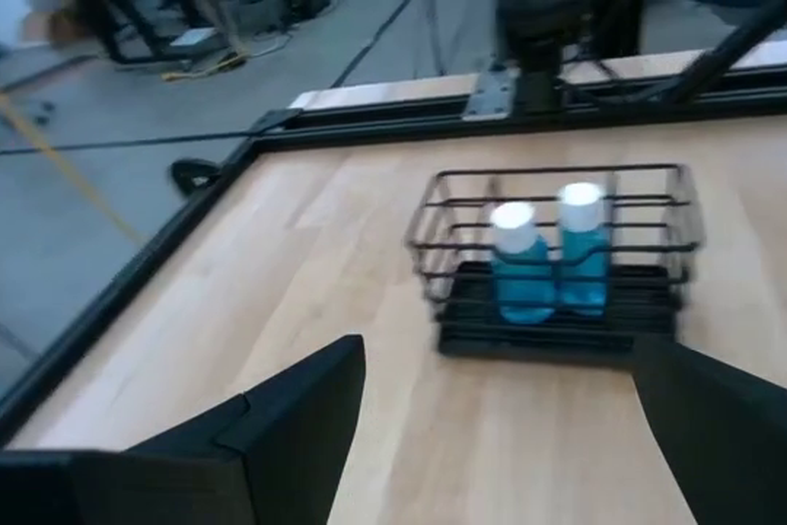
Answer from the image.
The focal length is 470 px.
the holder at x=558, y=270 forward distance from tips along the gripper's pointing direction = 14 cm
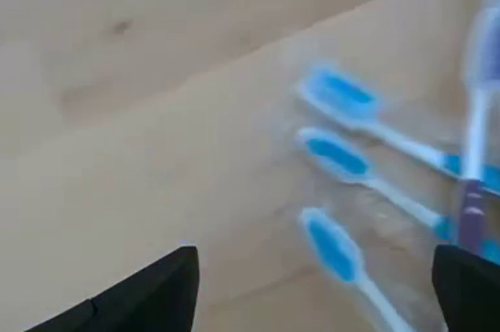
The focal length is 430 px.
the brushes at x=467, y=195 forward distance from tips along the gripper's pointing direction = 5 cm
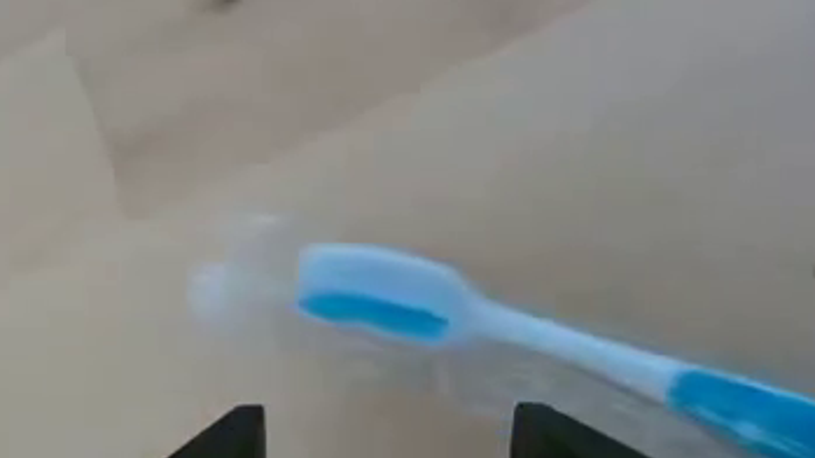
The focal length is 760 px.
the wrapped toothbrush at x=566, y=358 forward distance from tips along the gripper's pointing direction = 2 cm
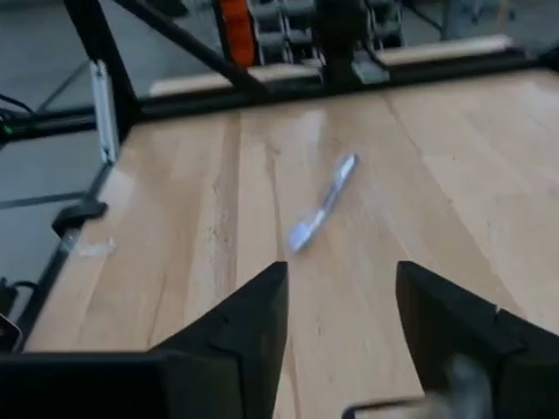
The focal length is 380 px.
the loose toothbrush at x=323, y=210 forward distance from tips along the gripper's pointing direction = 30 cm
